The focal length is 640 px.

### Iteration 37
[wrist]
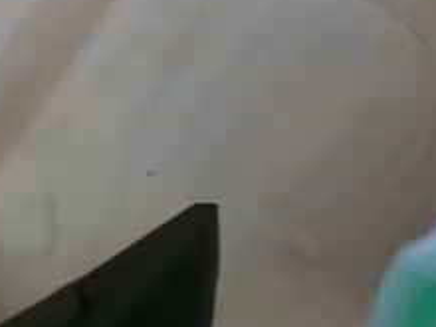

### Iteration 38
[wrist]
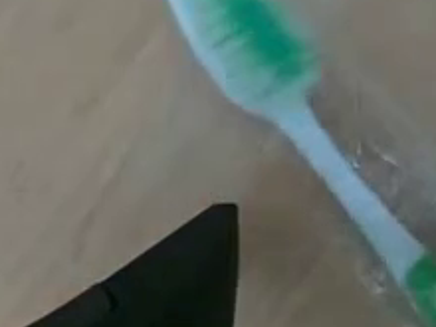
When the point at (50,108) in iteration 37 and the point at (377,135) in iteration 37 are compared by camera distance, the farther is the point at (50,108) in iteration 37.
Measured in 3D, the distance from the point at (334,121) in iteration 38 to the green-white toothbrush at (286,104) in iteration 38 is 1.0 centimeters.
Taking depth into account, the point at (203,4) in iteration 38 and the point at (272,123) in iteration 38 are 2.5 centimeters apart.
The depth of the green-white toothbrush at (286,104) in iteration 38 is 11.4 centimeters.
